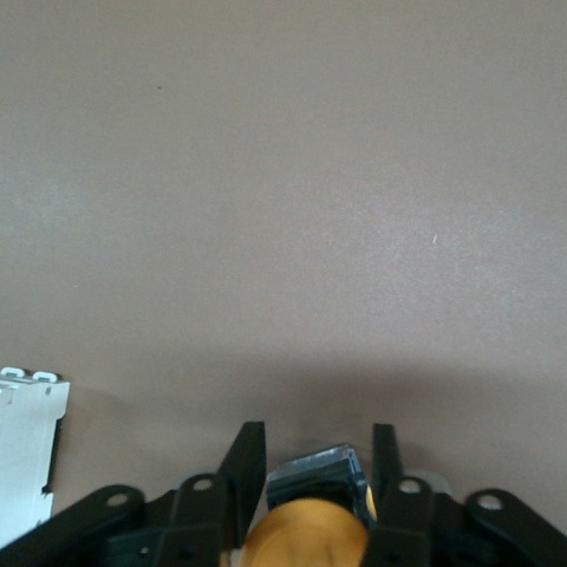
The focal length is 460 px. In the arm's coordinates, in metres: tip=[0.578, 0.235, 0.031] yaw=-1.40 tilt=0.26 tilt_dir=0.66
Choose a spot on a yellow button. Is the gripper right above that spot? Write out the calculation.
Yellow button: at (307, 538)
Going straight down, the gripper lands at: (336, 429)
Error right in the picture ≈ 0.003 m
Error up in the picture ≈ -0.015 m
Picture right, in the arm's axes = (cos(yaw), sin(yaw)) = (cos(-1.40), sin(-1.40)) = (0.170, -0.985)
Picture up, in the arm's axes = (-sin(yaw), cos(yaw)) = (0.985, 0.170)
Move = error right × picture right + error up × picture up = 0.003 × (0.170, -0.985) + (-0.015) × (0.985, 0.170) = (-0.014, -0.006) m
Goal = tip + move = (0.578, 0.235) + (-0.014, -0.006) = (0.564, 0.229) m
Distance to move = √((-0.014)² + (-0.006)²) = 0.015 m
Lined up (within 0.02 m)? 0.015 < 0.02, so yes
